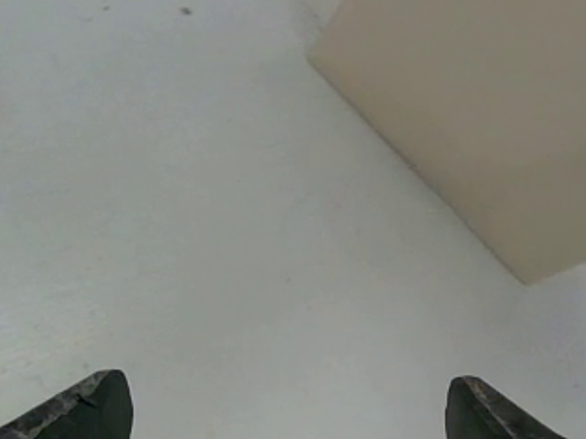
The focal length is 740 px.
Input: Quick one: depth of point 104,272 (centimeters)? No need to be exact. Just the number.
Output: 39
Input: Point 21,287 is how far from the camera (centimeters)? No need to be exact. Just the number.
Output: 36
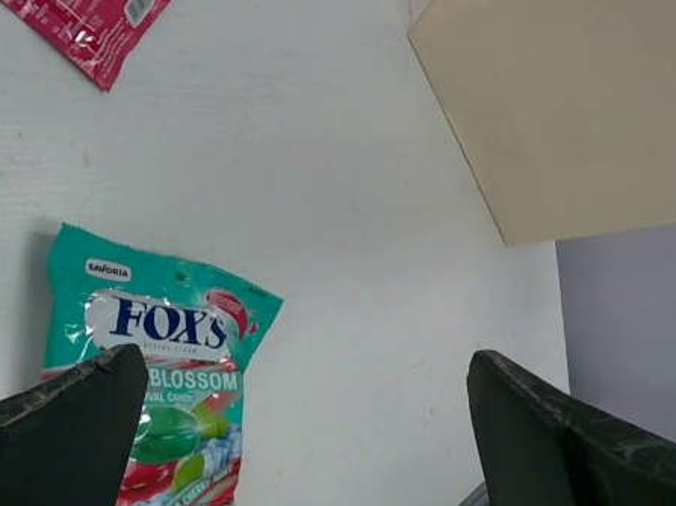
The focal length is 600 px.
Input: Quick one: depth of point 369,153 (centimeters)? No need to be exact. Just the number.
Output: 48
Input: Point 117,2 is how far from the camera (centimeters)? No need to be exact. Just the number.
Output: 32
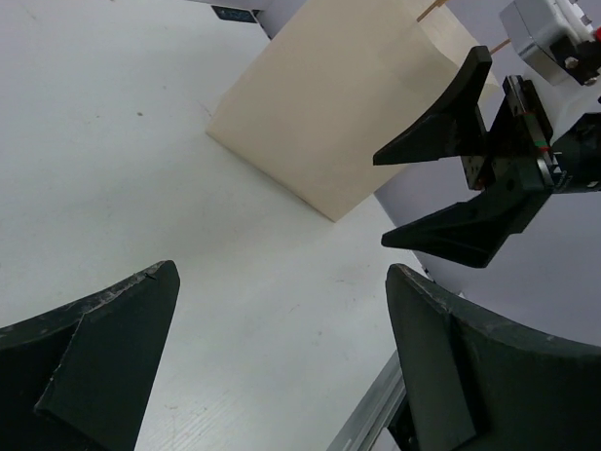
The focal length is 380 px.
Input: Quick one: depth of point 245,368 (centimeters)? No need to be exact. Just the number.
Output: 43
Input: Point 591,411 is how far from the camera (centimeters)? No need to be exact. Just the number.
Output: 5
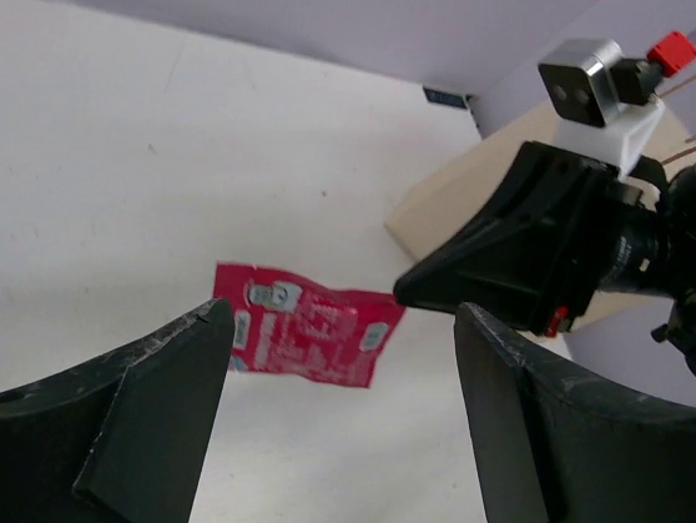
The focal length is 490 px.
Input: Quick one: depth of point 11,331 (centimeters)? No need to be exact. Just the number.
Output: 38
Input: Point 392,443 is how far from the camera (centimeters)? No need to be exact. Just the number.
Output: 53
